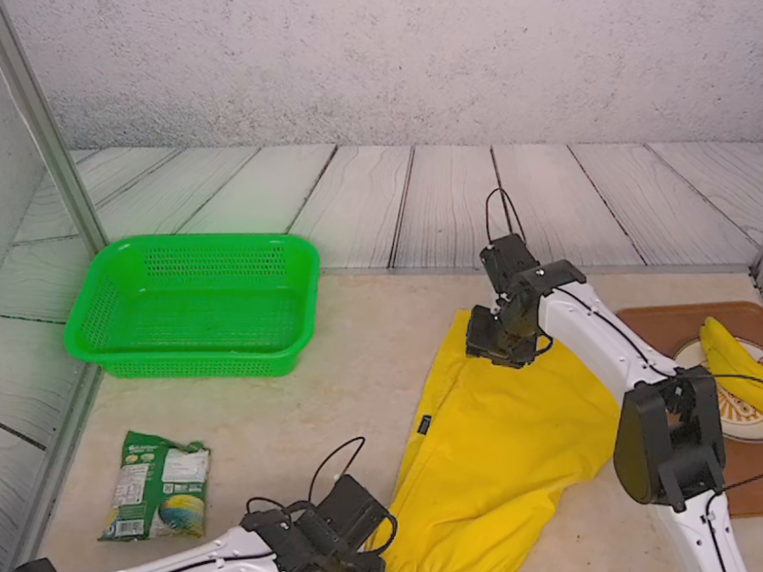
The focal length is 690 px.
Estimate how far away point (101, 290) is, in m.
1.121
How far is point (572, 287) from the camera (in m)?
0.800
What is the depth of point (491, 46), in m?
0.964
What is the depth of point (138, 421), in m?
1.040
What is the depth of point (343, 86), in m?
1.006
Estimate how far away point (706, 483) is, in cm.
67.7
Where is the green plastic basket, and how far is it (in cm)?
(143, 306), 118.0 cm
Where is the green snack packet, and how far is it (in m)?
(162, 487), 0.937 m
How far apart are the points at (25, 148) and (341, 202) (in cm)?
48.0
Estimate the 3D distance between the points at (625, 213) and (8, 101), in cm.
96.9
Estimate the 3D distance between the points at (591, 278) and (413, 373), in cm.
38.3
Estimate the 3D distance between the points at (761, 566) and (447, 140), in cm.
74.3
